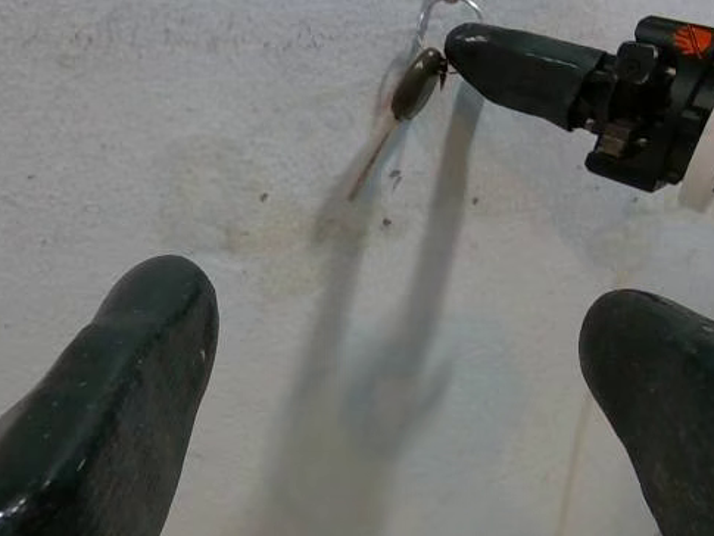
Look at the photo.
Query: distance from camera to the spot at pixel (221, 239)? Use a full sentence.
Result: The distance from the camera to the spot at pixel (221, 239) is 27.4 cm.
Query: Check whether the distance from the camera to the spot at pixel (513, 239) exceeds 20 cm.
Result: Yes
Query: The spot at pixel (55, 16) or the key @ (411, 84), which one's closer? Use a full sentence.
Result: In the depth comparison of the key @ (411, 84) and the spot at pixel (55, 16), the closer one is the spot at pixel (55, 16).
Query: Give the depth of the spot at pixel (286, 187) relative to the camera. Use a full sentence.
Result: The camera depth at the spot at pixel (286, 187) is 27.5 cm.
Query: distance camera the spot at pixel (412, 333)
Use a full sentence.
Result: The spot at pixel (412, 333) appears at a camera distance of 34.1 cm.
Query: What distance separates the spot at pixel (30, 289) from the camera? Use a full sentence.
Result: The camera is separated from the spot at pixel (30, 289) by 25.1 cm.
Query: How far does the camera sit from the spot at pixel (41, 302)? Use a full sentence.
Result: The spot at pixel (41, 302) appears at a camera distance of 25.5 cm.
